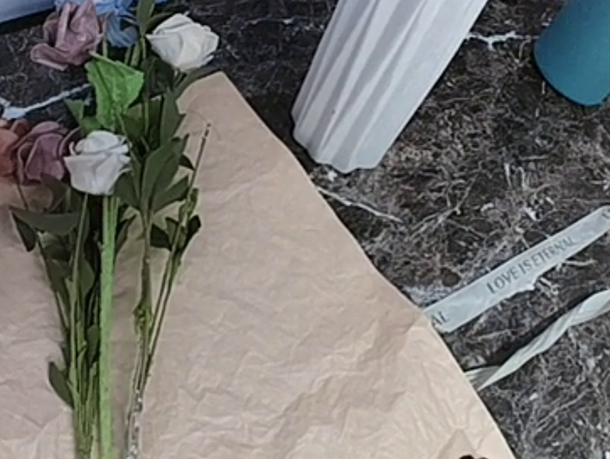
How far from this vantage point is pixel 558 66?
1.799 ft

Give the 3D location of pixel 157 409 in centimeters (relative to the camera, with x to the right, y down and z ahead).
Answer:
(-8.5, 10.7, 32.3)

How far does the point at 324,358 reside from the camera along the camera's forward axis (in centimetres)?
36.4

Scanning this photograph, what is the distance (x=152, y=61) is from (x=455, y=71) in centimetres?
29.6

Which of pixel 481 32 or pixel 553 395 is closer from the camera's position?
pixel 553 395

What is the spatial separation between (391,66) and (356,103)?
42 millimetres

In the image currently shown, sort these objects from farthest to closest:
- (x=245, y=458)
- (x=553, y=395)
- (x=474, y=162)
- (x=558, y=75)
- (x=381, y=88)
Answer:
(x=558, y=75), (x=474, y=162), (x=553, y=395), (x=381, y=88), (x=245, y=458)

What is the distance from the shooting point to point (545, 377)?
41.0 centimetres

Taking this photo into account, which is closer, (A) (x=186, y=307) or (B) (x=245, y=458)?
(B) (x=245, y=458)

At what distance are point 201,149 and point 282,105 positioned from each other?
8.3 cm

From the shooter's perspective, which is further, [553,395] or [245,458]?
[553,395]

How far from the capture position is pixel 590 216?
0.498m

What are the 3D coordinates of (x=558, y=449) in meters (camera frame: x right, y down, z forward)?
(0.191, 0.164, 0.385)

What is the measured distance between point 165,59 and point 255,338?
0.202 m

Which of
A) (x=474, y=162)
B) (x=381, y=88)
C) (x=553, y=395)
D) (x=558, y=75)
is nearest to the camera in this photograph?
(x=381, y=88)

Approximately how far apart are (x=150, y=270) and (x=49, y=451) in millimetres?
130

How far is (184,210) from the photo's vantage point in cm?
35.7

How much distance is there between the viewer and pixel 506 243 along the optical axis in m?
0.455

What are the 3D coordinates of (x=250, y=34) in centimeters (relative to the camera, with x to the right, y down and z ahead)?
(-4.6, -16.9, 48.2)

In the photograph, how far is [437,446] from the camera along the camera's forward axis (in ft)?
1.163

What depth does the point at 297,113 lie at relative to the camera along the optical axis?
442 mm

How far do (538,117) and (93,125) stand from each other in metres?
0.418

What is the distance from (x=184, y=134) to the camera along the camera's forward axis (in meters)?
0.415
